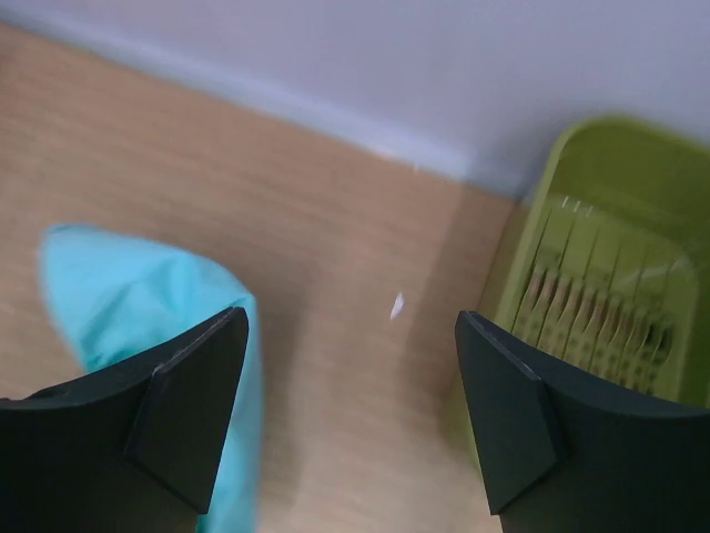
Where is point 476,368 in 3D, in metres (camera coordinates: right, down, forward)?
(0.034, 0.029, 0.125)

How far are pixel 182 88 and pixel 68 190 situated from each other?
200mm

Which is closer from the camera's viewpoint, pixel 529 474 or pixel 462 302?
pixel 529 474

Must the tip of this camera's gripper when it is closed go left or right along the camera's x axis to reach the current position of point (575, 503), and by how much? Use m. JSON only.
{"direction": "right", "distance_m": 0.039}

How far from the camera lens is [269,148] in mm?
573

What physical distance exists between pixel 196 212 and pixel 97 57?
0.285 metres

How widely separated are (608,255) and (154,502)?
576 mm

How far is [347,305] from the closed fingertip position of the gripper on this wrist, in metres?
0.366

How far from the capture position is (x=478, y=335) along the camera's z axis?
0.123 meters

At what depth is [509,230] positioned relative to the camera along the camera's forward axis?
49.3 centimetres

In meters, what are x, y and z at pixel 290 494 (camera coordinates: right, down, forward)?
(-0.069, 0.237, 0.447)

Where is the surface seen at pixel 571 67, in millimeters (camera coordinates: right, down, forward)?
(205, -189, 410)

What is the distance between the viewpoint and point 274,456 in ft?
1.500

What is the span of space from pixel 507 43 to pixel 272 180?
0.310 metres

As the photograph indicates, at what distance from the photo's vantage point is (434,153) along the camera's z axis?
22.99 inches

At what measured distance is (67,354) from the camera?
0.473 m

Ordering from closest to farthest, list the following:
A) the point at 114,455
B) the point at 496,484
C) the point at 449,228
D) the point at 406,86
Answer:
the point at 114,455, the point at 496,484, the point at 406,86, the point at 449,228

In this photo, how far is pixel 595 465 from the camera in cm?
6.3

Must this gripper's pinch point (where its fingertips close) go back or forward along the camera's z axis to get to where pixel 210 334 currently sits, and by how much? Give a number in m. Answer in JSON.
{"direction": "back", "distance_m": 0.036}

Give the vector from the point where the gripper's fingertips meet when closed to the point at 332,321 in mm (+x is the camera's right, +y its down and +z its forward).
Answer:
(-26, 46, 358)

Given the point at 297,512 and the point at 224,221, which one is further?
the point at 224,221

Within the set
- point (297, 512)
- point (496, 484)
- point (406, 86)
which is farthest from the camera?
point (406, 86)

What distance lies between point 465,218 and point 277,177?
0.248 m

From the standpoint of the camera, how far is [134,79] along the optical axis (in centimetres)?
59.2

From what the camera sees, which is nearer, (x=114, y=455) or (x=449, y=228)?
(x=114, y=455)

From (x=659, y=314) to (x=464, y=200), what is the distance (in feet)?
0.886

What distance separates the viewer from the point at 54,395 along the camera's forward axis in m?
0.074
